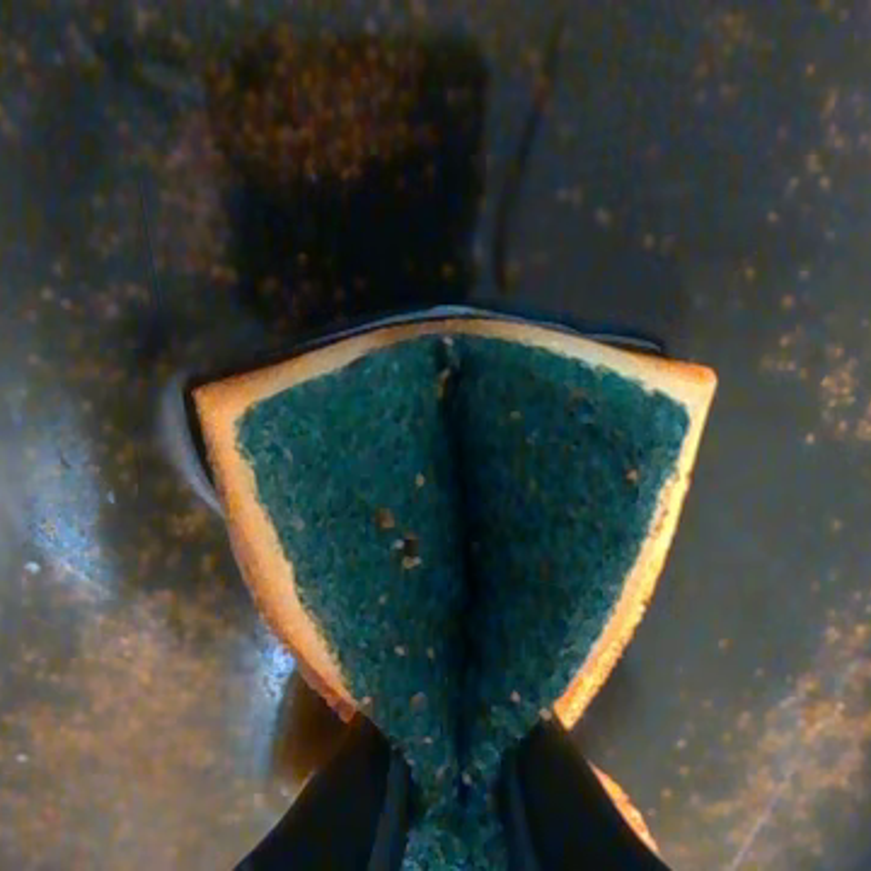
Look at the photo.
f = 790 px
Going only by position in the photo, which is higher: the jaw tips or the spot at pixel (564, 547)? The spot at pixel (564, 547).
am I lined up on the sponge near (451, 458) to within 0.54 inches Nope.
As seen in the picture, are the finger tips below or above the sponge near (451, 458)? Below.
